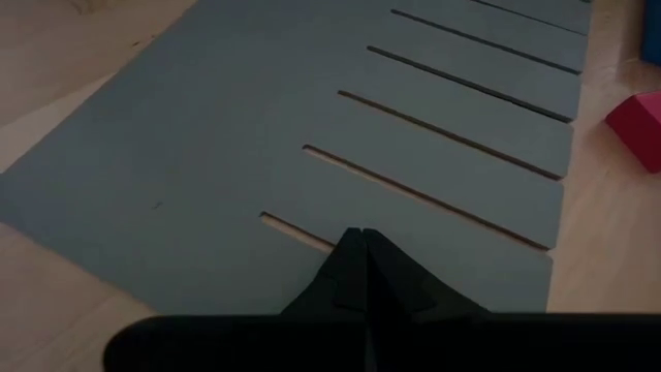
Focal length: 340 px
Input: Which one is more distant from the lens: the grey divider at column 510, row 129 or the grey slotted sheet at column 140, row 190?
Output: The more distant is the grey divider.
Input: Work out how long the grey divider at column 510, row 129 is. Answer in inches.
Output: Best guess, 3.3 inches.
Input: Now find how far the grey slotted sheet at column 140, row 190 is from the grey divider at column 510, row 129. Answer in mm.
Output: The distance is about 139 millimetres.
